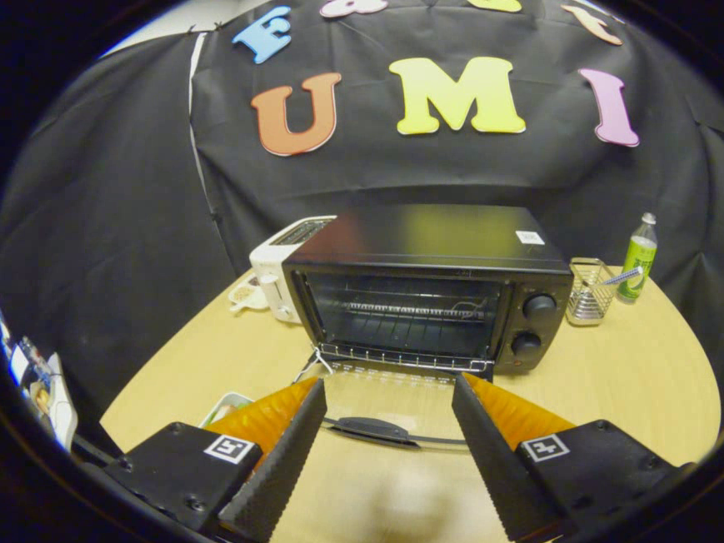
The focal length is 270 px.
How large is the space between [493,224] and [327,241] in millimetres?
219

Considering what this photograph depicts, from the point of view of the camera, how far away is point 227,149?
0.776m

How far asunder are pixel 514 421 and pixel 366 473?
0.741 ft

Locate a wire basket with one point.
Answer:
(590, 291)

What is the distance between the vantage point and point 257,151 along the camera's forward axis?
764mm

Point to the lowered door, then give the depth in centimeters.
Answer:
(386,406), 30.4 centimeters

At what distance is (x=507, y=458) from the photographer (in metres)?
0.058

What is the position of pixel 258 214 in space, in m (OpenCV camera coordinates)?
(-0.349, -0.220, 0.857)

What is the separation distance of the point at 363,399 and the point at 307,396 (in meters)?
0.231

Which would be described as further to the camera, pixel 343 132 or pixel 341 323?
pixel 343 132

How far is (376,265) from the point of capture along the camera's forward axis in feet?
0.901

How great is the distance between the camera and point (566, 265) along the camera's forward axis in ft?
0.706

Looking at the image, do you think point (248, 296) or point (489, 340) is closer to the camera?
point (489, 340)

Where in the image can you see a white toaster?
(277, 274)

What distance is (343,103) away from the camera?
0.637m

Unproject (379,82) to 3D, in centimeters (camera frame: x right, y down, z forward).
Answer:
(2.8, -60.9, 58.4)

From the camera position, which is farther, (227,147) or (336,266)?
(227,147)

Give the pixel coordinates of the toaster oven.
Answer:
[426, 294]

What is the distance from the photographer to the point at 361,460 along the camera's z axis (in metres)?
0.229

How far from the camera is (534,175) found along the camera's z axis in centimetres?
55.6

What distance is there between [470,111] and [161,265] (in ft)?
3.599
